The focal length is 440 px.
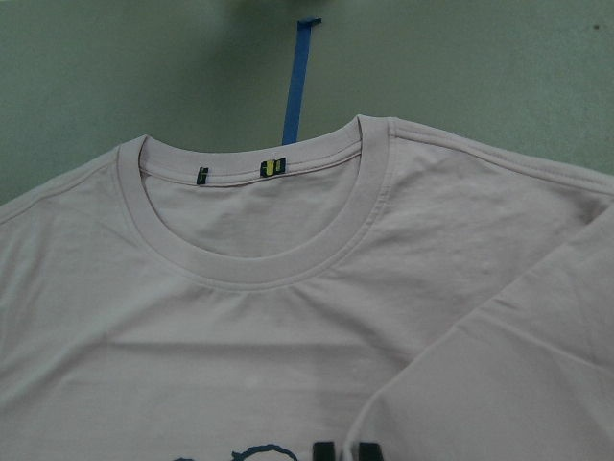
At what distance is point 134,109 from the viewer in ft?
1.095

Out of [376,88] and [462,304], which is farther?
[376,88]

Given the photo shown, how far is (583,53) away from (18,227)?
39.7 centimetres

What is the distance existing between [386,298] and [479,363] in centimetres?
5.7

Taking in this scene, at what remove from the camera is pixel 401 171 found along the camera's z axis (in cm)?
26.9

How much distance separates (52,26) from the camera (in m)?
0.385

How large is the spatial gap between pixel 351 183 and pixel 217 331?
0.121 m

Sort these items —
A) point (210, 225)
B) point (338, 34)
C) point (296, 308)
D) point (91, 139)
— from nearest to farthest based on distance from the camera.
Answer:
point (296, 308) < point (210, 225) < point (338, 34) < point (91, 139)

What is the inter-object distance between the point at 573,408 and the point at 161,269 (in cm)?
24.1

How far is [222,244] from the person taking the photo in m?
0.282

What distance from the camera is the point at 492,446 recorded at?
0.693 ft

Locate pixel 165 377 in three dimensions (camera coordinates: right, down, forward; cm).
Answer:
(-8.4, 8.8, 26.3)

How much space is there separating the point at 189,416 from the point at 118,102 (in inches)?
9.24

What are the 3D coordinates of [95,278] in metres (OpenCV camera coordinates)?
(-0.142, 0.033, 0.295)

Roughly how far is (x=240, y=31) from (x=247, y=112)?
73 millimetres

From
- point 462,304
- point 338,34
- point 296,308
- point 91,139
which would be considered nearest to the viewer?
point 462,304

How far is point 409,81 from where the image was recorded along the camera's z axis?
11.36 inches

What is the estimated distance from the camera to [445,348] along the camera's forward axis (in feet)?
0.762

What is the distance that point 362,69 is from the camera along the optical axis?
11.80 inches

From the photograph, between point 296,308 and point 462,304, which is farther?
point 296,308

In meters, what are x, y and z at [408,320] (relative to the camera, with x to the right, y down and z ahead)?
(0.054, 0.050, 0.242)

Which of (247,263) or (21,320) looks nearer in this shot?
(247,263)

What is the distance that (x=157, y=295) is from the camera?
11.06 inches
